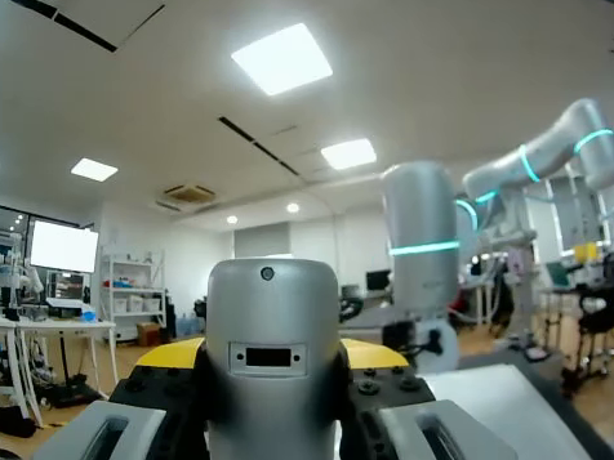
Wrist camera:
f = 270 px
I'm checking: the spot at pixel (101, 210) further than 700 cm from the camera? no
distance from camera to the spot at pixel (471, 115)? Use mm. approx. 2569 mm
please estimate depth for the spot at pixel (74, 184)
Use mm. approx. 3077 mm
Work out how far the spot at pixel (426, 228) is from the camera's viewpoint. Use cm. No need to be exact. approx. 32 cm
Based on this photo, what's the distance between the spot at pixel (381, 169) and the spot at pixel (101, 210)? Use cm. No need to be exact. approx. 484 cm
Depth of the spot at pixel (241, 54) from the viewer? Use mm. approx. 1619 mm
